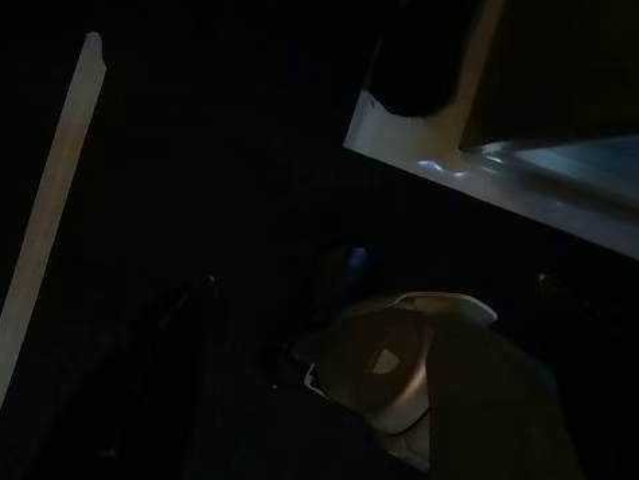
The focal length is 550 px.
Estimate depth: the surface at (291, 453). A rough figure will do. 27 inches
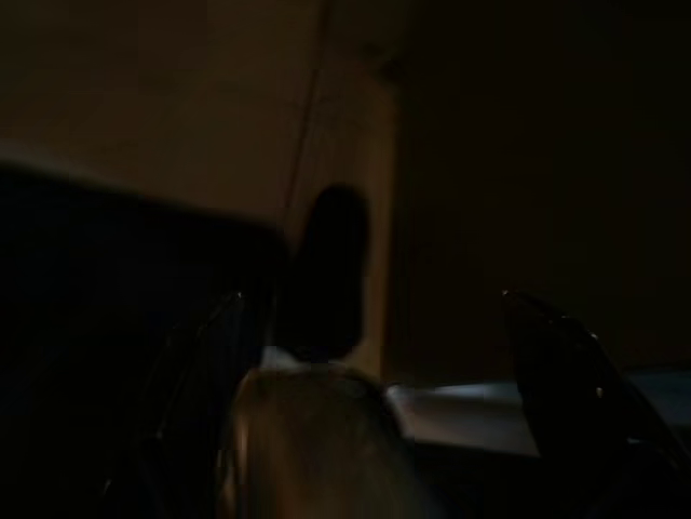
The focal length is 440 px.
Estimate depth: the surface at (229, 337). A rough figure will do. 4 inches
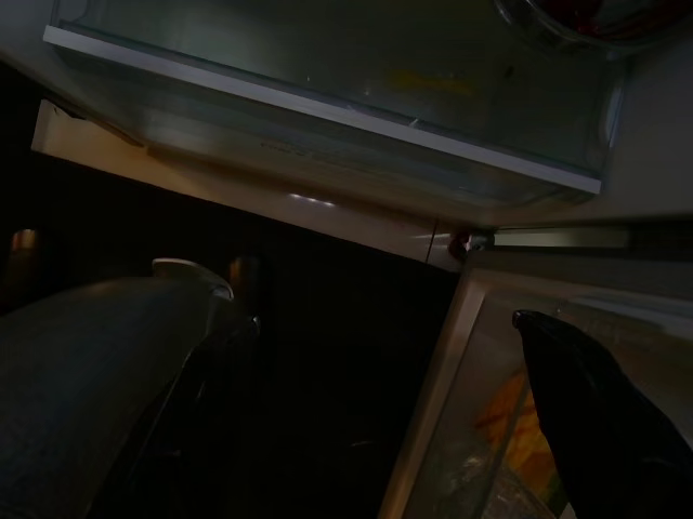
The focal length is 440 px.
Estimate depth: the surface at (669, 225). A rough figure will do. 12 inches
